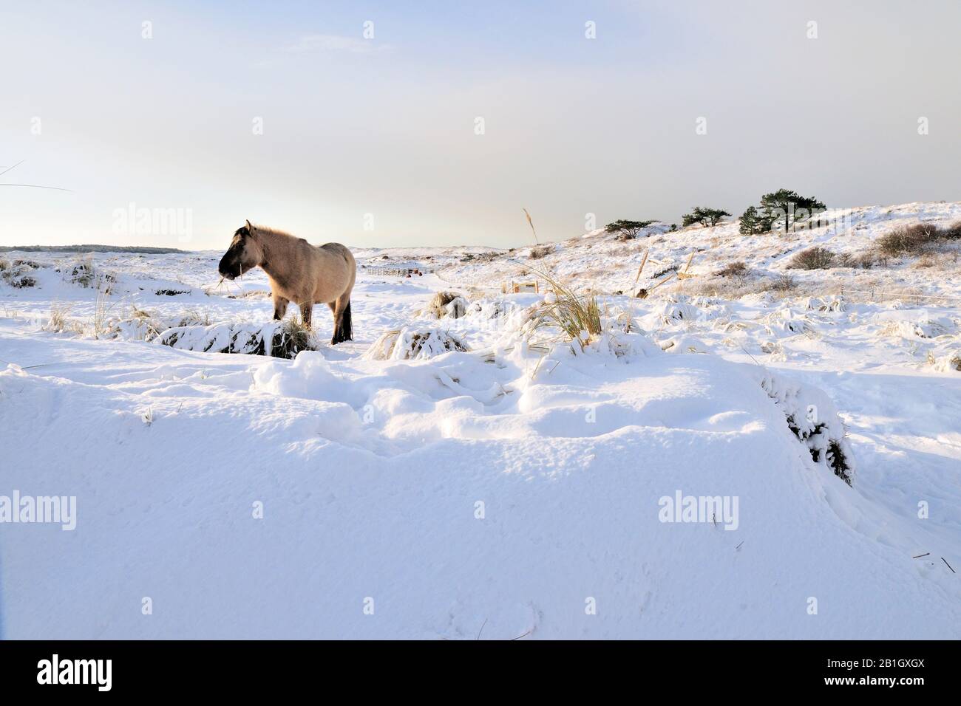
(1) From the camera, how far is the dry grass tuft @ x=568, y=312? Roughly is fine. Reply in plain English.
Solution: Its depth is about 4.0 metres.
